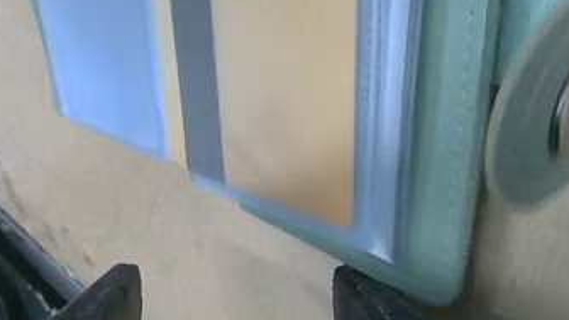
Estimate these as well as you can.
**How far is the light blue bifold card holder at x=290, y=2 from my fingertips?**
Roughly 6.1 cm.

